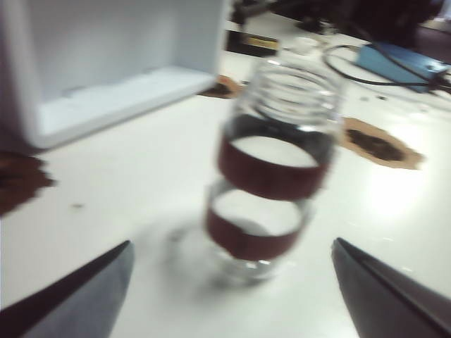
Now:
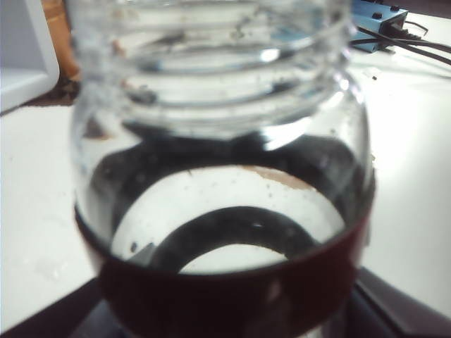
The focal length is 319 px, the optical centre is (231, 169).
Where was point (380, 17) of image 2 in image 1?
[432, 68]
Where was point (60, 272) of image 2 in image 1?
hidden
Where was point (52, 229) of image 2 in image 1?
hidden
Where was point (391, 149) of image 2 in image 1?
[436, 156]
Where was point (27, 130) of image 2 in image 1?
[202, 108]
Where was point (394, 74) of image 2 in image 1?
[438, 110]
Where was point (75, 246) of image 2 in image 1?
hidden
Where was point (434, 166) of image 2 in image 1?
out of view
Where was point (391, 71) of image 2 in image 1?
[435, 108]
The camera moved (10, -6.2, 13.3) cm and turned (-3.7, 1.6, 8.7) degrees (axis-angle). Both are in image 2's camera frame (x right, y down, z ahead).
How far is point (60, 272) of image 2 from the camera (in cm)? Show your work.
Match in image 1: hidden, so can't triangulate
Depth by eye ≈ 16.6 cm
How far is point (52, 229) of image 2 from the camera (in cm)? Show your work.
Match in image 1: hidden, so can't triangulate
Depth by eye ≈ 18.5 cm
